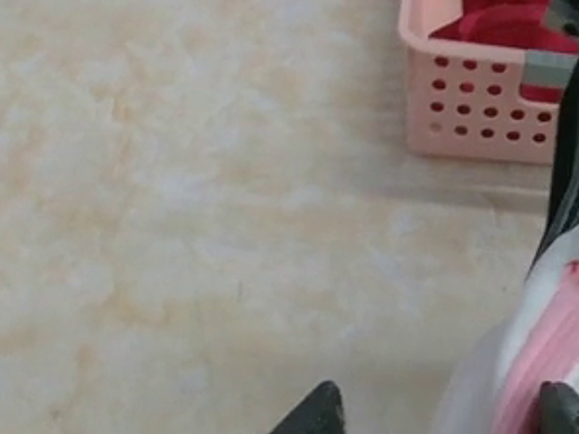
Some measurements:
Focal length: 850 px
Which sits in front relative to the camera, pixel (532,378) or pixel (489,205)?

Pixel (532,378).

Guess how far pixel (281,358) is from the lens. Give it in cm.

Approx. 40.2 cm.

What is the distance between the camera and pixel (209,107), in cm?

Approx. 53.4 cm.

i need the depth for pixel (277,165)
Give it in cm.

Approx. 49.5 cm.

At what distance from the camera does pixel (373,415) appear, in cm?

Approx. 37.7 cm.

